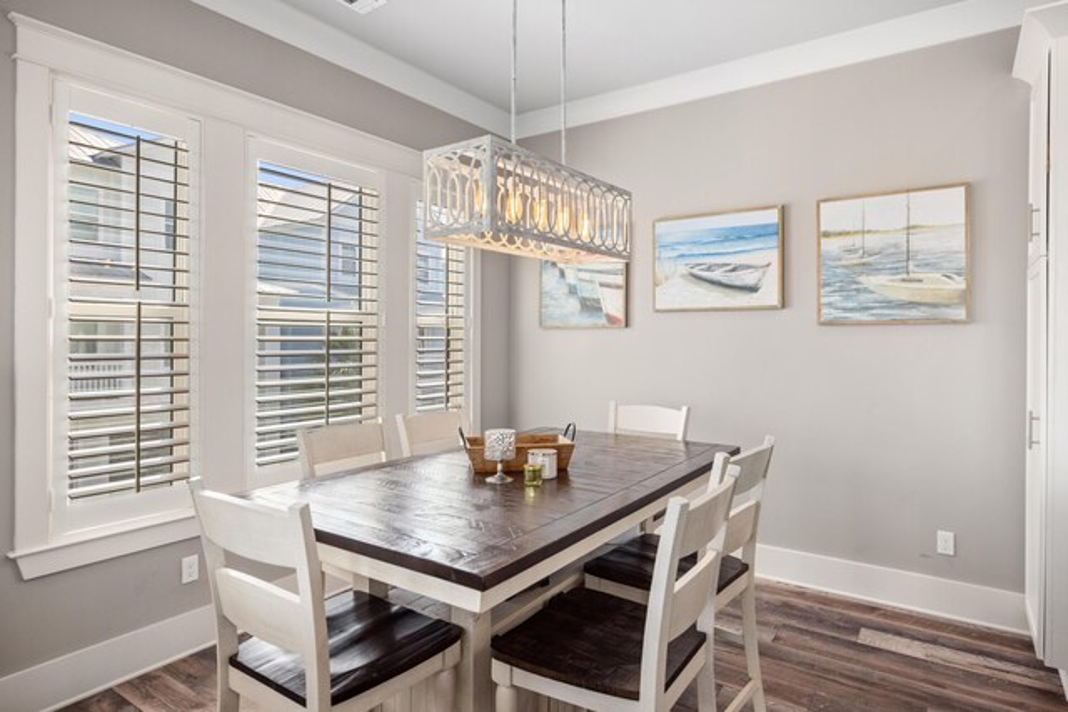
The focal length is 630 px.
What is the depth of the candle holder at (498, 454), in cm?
213.7
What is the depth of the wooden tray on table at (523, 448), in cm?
220.7
